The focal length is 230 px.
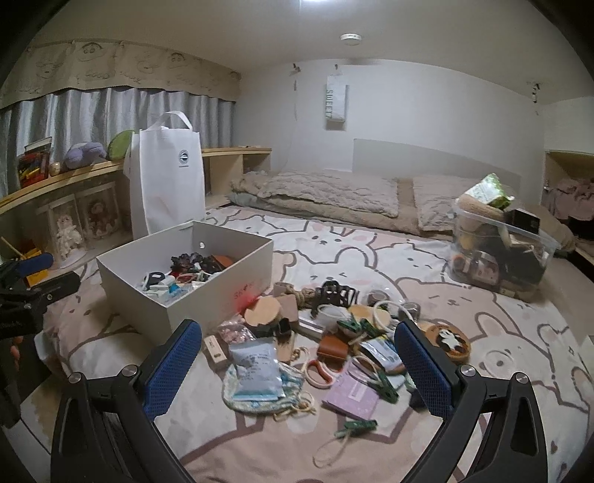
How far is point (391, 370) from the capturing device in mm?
277

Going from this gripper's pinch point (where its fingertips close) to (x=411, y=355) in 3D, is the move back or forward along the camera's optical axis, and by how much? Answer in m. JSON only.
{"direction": "back", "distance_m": 0.043}

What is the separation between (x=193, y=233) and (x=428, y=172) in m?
1.269

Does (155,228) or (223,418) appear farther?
(155,228)

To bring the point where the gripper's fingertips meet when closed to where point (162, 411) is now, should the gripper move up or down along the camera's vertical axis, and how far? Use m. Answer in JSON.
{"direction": "down", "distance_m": 0.022}

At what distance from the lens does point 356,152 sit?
1266mm

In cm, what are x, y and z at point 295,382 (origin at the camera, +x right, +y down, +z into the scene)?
(-0.5, 16.8, 27.1)

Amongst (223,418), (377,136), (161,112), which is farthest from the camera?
(377,136)

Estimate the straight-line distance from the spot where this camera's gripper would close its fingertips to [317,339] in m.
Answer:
0.267

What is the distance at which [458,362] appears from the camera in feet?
0.937

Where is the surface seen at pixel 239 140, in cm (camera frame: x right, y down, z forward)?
(-44.4, -84.9, 151.2)

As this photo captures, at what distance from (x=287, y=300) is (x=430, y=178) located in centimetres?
108.2

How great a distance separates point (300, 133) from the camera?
1340mm

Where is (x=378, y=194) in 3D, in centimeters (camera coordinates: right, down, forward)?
(37.1, -28.4, 100.7)

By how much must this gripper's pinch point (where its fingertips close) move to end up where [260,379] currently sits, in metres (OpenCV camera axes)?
(-0.052, 0.126, 0.139)

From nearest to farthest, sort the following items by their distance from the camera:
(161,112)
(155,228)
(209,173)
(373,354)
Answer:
(373,354), (155,228), (161,112), (209,173)

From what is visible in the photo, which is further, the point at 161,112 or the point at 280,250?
the point at 161,112

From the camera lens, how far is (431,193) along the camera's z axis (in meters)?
0.952

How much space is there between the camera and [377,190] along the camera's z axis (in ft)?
3.401

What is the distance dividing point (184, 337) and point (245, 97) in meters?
1.760

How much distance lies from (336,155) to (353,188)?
0.412 m

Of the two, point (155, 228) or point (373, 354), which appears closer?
point (373, 354)

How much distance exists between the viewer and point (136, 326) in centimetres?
31.9

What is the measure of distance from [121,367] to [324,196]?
977mm

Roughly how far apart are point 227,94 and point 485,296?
1778 millimetres

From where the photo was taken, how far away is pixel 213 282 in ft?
1.076

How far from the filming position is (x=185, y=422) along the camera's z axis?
200mm
